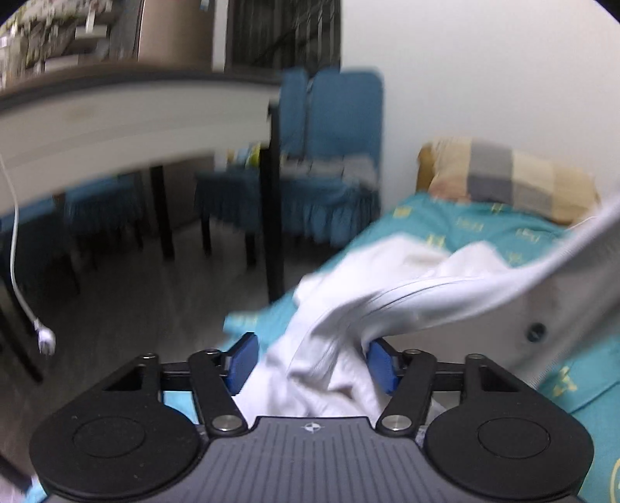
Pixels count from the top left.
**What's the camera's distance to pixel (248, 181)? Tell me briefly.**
The estimated depth of pixel (248, 181) from the camera is 110.1cm.

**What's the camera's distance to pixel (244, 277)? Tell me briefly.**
The estimated depth of pixel (244, 277) from the camera is 125.9cm.

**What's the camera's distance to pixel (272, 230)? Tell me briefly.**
The estimated depth of pixel (272, 230) from the camera is 90.3cm.

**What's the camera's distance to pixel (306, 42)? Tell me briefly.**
The estimated depth of pixel (306, 42) from the camera is 127.5cm.

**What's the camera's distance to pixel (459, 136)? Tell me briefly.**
The estimated depth of pixel (459, 136) from the camera is 104.5cm.

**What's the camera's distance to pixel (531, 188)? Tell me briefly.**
The estimated depth of pixel (531, 188) from the camera is 76.6cm.

